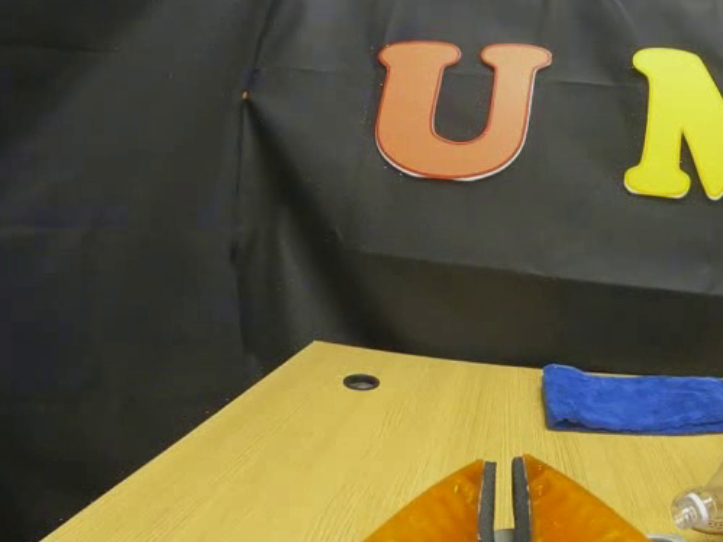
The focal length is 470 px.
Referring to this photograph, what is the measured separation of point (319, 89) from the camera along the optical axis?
2.734ft

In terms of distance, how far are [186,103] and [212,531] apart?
75.0 centimetres

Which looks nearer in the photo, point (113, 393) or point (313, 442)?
point (313, 442)

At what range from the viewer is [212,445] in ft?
1.510

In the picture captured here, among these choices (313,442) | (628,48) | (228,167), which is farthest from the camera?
(228,167)

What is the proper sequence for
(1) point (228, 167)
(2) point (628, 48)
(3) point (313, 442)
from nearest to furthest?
1. (3) point (313, 442)
2. (2) point (628, 48)
3. (1) point (228, 167)

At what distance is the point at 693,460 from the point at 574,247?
0.415 metres

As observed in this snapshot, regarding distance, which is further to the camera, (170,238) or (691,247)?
(170,238)

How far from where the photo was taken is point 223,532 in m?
0.320

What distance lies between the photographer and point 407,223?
786 millimetres

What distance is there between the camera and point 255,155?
876 mm

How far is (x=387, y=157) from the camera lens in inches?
31.47

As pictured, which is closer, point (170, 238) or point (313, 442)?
point (313, 442)

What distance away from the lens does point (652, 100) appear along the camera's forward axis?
0.603 meters

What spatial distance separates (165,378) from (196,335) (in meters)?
0.112

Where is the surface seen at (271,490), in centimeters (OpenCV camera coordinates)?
(-9.9, 22.8, 38.9)

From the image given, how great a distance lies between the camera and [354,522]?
0.348m

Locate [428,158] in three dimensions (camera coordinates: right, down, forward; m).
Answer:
(0.108, -0.220, 0.773)

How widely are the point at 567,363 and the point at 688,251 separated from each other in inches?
11.57

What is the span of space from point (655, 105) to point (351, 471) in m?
0.749

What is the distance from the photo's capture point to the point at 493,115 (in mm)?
733

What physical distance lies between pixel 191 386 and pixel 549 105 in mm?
870

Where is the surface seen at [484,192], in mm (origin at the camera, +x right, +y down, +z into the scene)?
(199, -149, 735)
